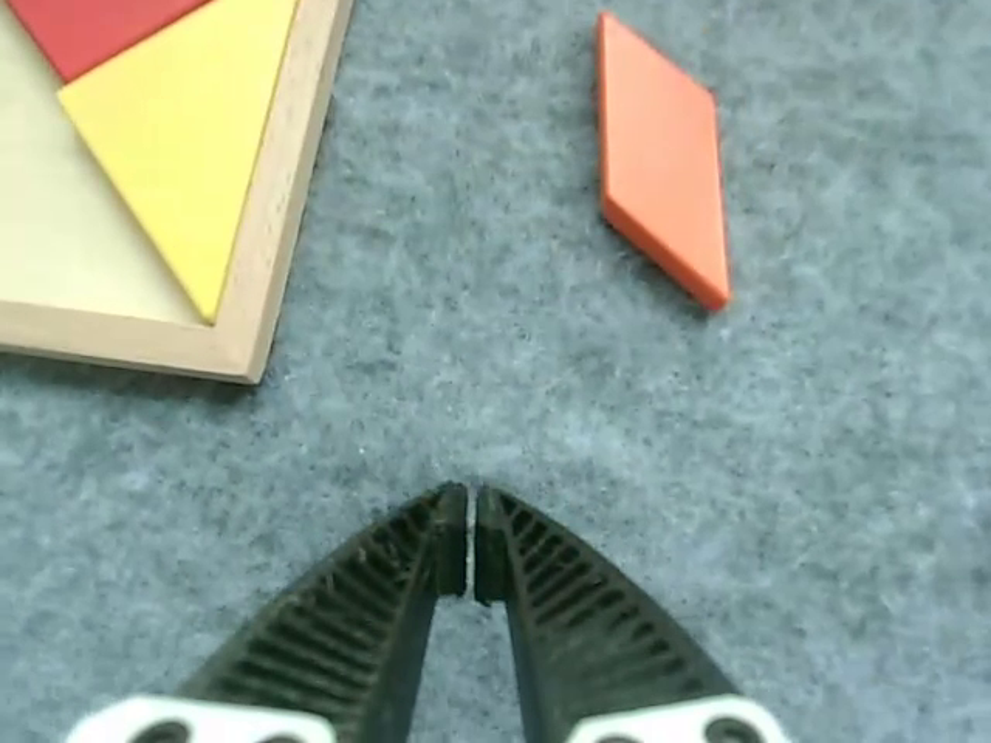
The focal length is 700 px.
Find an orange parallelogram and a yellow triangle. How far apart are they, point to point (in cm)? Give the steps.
Orange parallelogram: pixel (658, 127), depth ~ 15.5 cm
Yellow triangle: pixel (171, 115), depth ~ 15.7 cm
Difference in the image plane ~ 10.9 cm
Depth difference = 15.7 - 15.5 = 0.2 cm
Total distance = sqrt(difference in the image plane**2 + depth difference**2) = sqrt(10.9**2 + 0.2**2) = 10.9 cm
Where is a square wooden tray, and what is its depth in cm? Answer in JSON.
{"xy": [90, 294], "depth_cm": 15.4}
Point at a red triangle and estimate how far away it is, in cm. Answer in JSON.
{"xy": [78, 31], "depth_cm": 16.2}
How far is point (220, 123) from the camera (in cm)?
15.6
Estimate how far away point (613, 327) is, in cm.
15.2
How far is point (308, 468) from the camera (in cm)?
14.6
